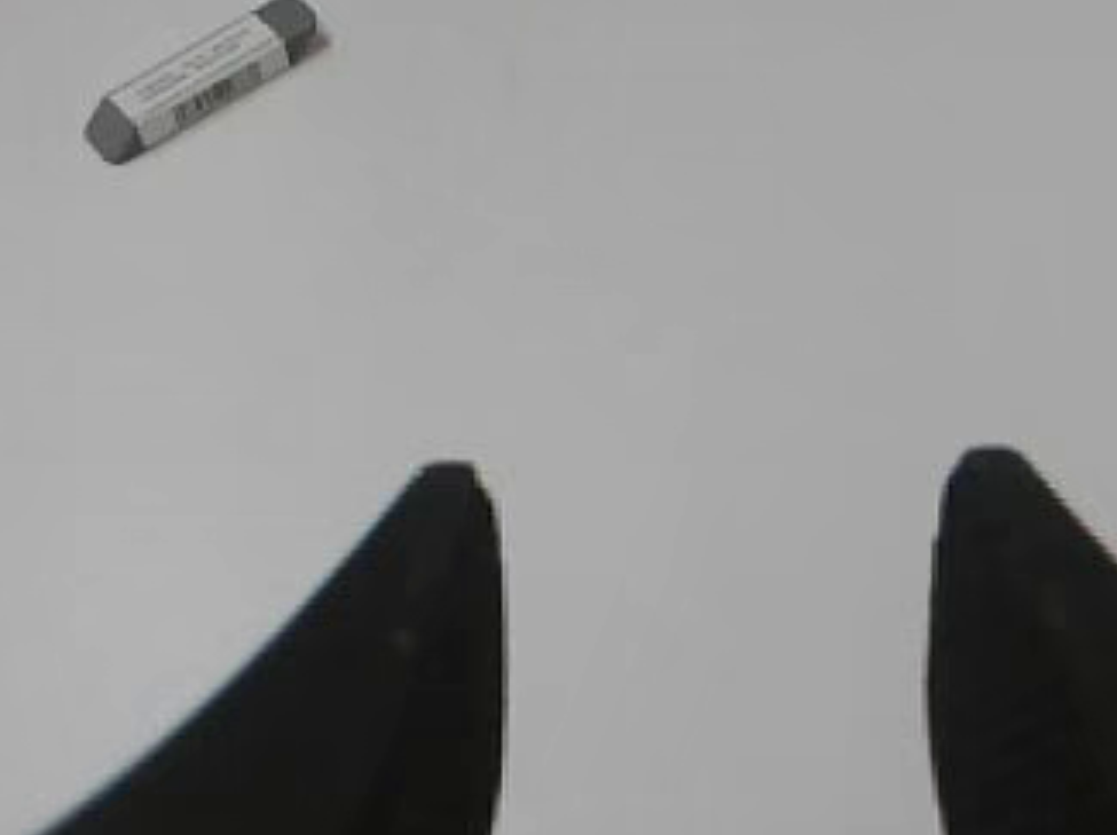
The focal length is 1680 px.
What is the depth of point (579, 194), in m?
0.43
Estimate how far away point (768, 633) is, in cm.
35.9
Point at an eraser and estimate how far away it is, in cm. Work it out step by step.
Location: (242, 56)
Endpoints: (90, 143), (313, 14)
Size in the image = √((313 − 90)² + (143 − 14)²) = 258 px
Actual size ≈ 6.6 cm
Distance = focal length × actual size ÷ size in the image = 1680 × 6.6 ÷ 258 = 43.0 cm
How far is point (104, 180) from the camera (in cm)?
42.9
